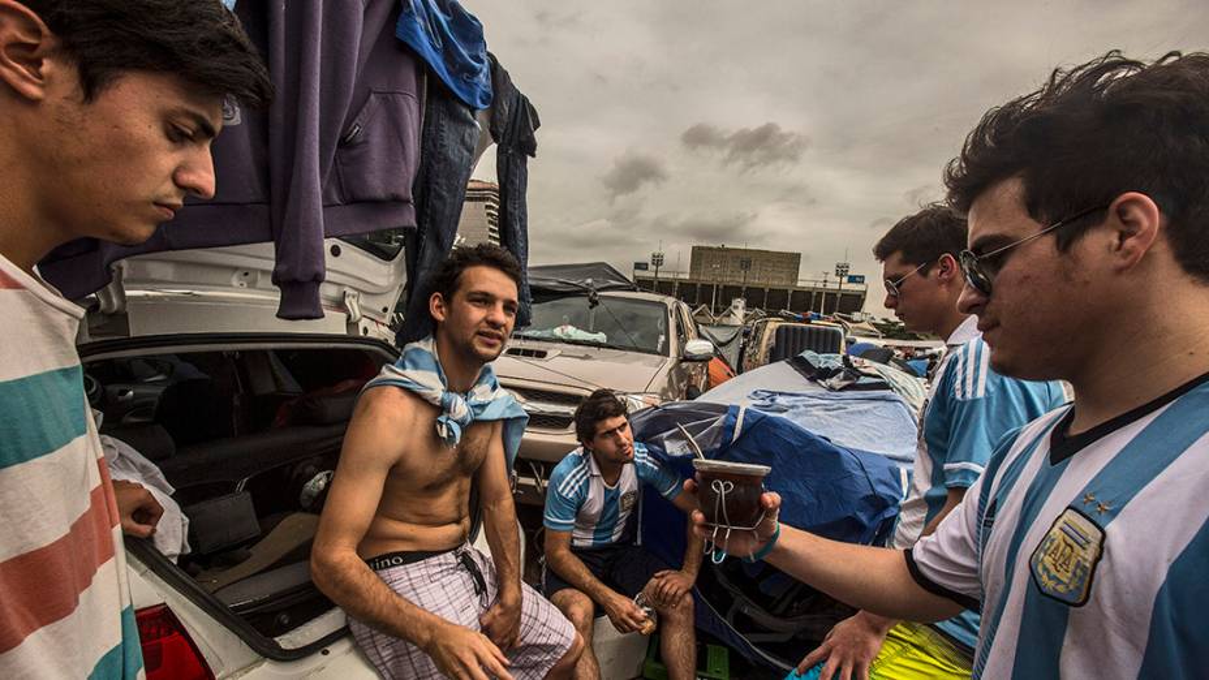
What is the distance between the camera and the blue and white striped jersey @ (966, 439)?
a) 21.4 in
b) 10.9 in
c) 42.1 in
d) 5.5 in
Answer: c) 42.1 in
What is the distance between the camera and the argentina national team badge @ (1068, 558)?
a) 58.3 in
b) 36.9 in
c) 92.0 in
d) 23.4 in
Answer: d) 23.4 in
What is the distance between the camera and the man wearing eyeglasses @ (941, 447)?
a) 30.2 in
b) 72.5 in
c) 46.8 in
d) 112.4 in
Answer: c) 46.8 in
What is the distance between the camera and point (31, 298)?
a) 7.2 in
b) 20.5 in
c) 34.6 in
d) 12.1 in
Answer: b) 20.5 in
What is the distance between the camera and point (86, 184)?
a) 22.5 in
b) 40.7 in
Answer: a) 22.5 in
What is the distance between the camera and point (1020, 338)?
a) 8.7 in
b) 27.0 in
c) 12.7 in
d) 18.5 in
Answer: b) 27.0 in
